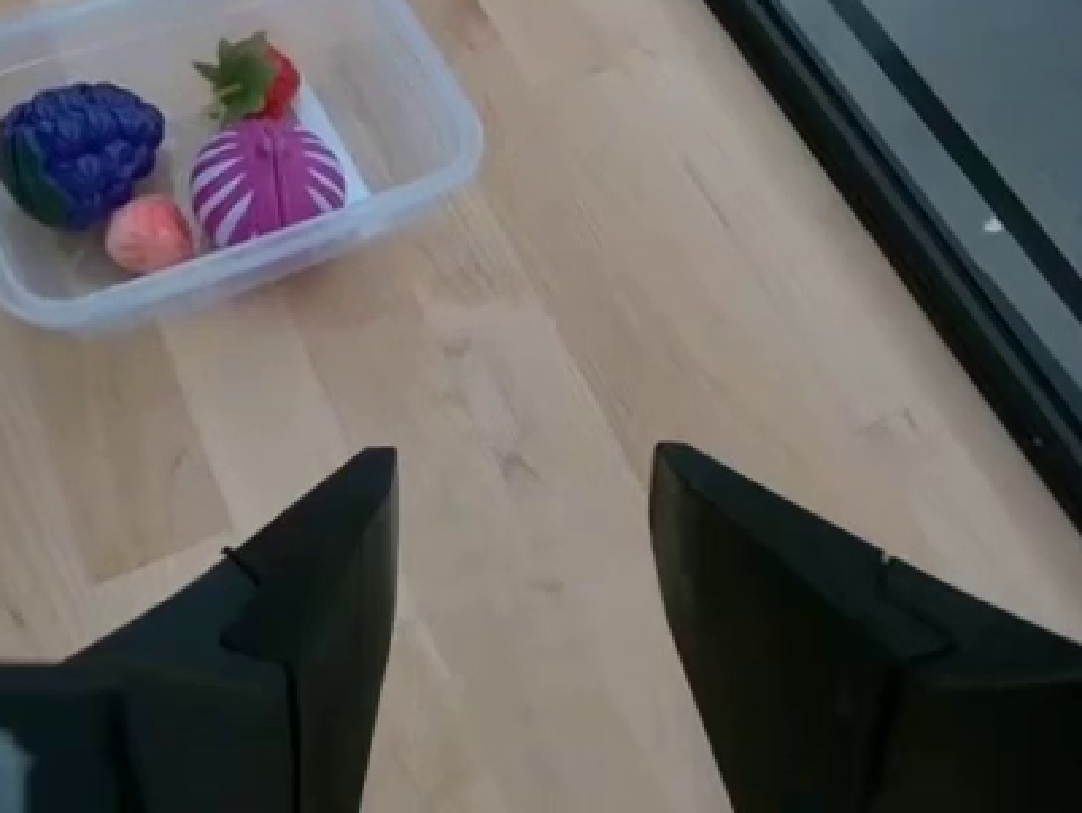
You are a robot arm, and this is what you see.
**Would pulling the dark blue fruit seen at (76, 144) toward the strawberry seen at (252, 79) mean dragging it to the right in the image?
a. no
b. yes**
b. yes

**To slide the dark blue fruit seen at (76, 144) until it touches the strawberry seen at (252, 79), which way, right or left, must the dark blue fruit seen at (76, 144) be pushed as seen in the image?
a. right
b. left**
a. right

